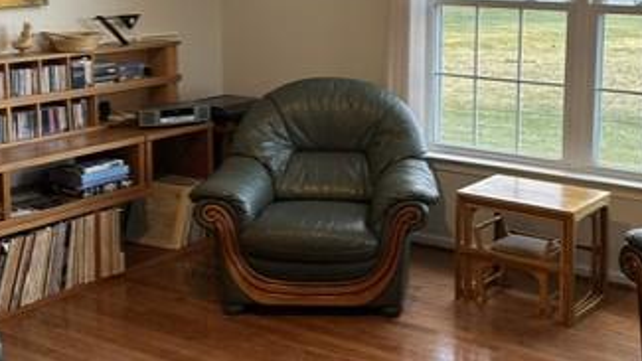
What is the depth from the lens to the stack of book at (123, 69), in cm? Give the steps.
Edge pixels: (92, 71), (148, 70)
Physical span parallel to the image plane ≈ 30.9 cm
Span in the image = √((148 − 92)² + (71 − 70)²) = 56 px
Focal length ≈ 900 px
Distance = focal length × physical span ÷ span in the image = 900 × 30.9 ÷ 56 = 496.6 cm
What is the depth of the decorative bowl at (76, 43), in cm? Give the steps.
Edge pixels: (47, 43), (102, 41)
Physical span parallel to the image plane ≈ 28.4 cm
Span in the image = √((102 − 47)² + (43 − 41)²) = 55 px
Distance = focal length × physical span ÷ span in the image = 900 × 28.4 ÷ 55 = 464.7 cm
